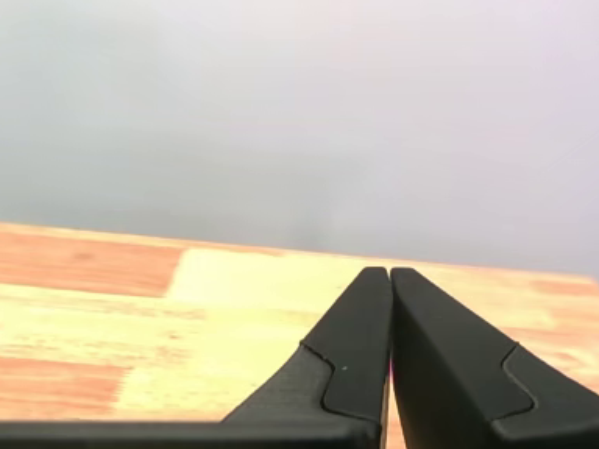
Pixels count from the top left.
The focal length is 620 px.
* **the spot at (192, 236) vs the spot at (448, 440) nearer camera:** The spot at (448, 440).
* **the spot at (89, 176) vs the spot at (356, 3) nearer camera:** The spot at (356, 3).
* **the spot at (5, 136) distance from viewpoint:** 105 centimetres.
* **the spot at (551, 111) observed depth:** 99 centimetres.
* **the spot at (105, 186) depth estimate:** 108 centimetres.
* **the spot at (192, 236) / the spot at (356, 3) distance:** 49 centimetres.
